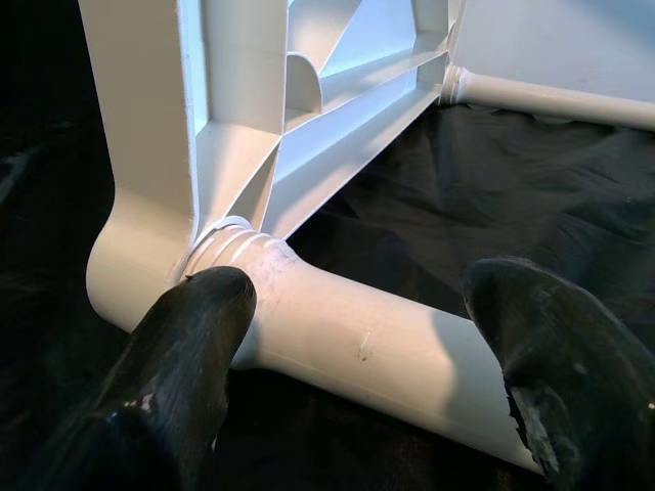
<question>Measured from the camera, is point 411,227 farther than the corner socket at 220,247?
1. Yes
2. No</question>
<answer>1</answer>
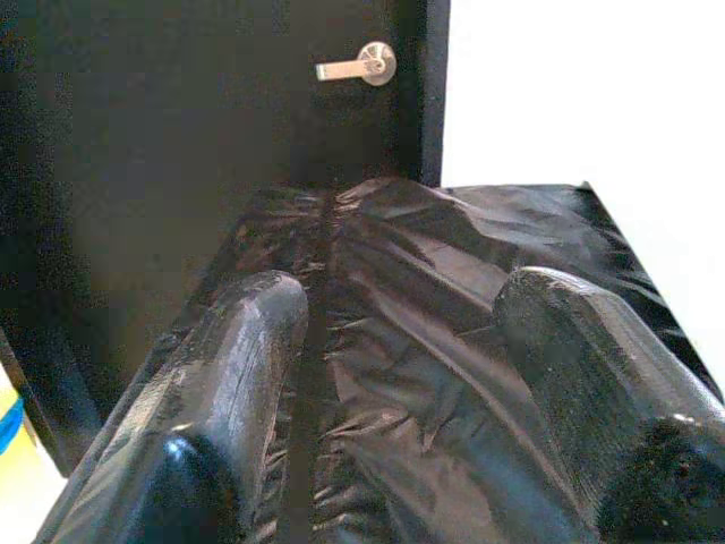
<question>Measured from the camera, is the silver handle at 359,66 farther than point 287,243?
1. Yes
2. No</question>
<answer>1</answer>
